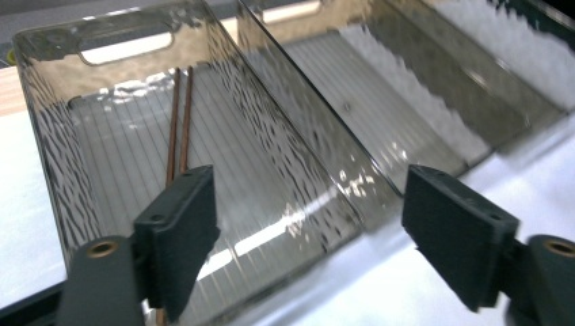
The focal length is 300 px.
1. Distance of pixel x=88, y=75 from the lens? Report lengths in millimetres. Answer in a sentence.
The camera sees pixel x=88, y=75 at a depth of 282 mm.
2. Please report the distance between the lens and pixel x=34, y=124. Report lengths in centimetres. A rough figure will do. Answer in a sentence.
Pixel x=34, y=124 is at a depth of 19 cm.
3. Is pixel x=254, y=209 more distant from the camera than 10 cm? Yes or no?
yes
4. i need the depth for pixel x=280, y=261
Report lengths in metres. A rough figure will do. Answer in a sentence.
The estimated depth of pixel x=280, y=261 from the camera is 0.23 m.
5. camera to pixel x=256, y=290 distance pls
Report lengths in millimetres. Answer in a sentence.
From the lens, pixel x=256, y=290 is about 221 mm away.
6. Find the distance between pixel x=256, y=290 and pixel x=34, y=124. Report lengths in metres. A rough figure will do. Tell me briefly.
Straight-line distance, pixel x=256, y=290 to pixel x=34, y=124: 0.19 m.
